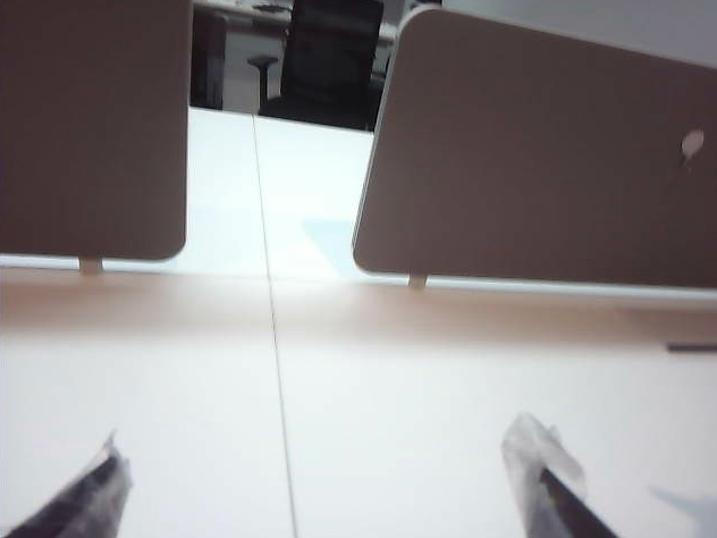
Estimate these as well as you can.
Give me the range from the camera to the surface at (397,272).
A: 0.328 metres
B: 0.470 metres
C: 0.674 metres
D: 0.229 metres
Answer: C
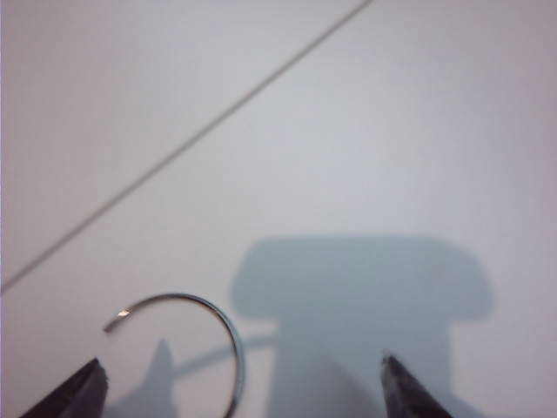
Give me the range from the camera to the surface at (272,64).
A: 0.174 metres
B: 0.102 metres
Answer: A
